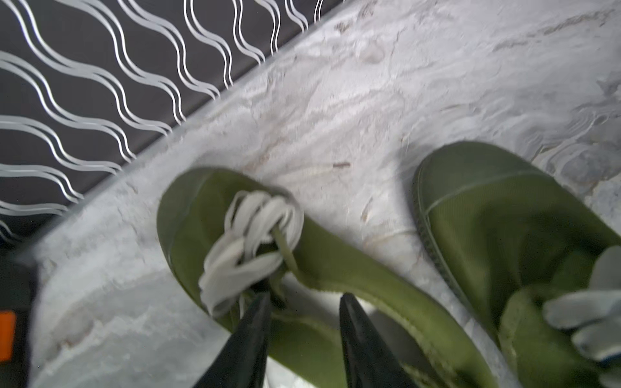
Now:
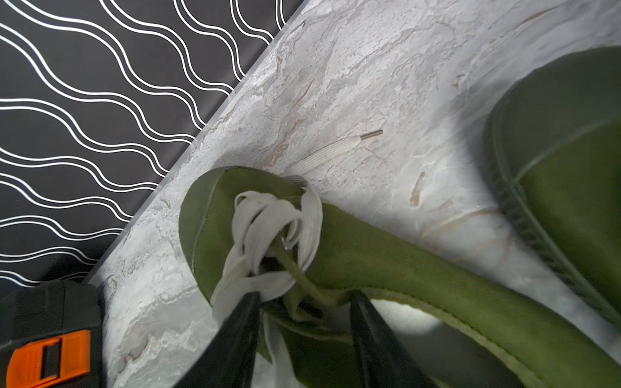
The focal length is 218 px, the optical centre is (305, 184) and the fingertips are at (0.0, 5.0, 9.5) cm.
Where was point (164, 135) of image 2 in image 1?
[141, 122]
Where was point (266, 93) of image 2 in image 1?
[254, 107]
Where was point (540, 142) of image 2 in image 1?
[441, 190]
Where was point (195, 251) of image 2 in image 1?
[174, 237]
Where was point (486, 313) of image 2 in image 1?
[405, 303]
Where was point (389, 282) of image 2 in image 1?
[346, 278]
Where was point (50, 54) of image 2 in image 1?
[45, 20]
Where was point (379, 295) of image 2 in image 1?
[338, 287]
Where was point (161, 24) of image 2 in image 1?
[165, 19]
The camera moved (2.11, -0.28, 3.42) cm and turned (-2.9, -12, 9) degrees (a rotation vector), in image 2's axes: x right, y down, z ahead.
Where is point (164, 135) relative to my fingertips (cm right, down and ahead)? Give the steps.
Same point in image 1: (141, 122)
Lens distortion: small
Corrected for the turn = (141, 122) rotated by (2.9, 12, -9) degrees = (195, 139)
Parallax in x = 195 − 164 = 31 px
Pixels from centre = 195 − 305 = -110 px
Depth = (focal length × move right − pixels from centre × move ahead) ÷ parallax = (218 × 2.11 − (-110) × 3.42) ÷ 31 = (459.98 − (-376.2)) ÷ 31 = 836.18 ÷ 31 = 27.0 cm
Right of the camera ≈ -17.5 cm
Down from the camera ≈ -5.6 cm
From the fingertips = (right, down, depth) − fingertips = (-17.5, -5.6, 27.0) − (0.0, 5.0, 9.5) = (-17.5, -10.6, 17.5) cm
Would the fingertips close on that exact spot? no
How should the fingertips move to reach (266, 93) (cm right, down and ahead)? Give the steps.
Same point in image 1: (254, 107)
Lens distortion: small
Corrected for the turn = (254, 107) rotated by (2.9, 12, -9) degrees = (288, 102)
Parallax in x = 288 − 266 = 22 px
Pixels from centre = 288 − 305 = -17 px
Depth = (focal length × move right − pixels from centre × move ahead) ÷ parallax = (218 × 2.11 − (-17) × 3.42) ÷ 22 = (459.98 − (-58.14)) ÷ 22 = 518.12 ÷ 22 = 23.6 cm
Right of the camera ≈ -4.3 cm
Down from the camera ≈ -9.2 cm
From the fingertips = (right, down, depth) − fingertips = (-4.3, -9.2, 23.6) − (0.0, 5.0, 9.5) = (-4.3, -14.2, 14.1) cm
Would the fingertips close on that exact spot? no
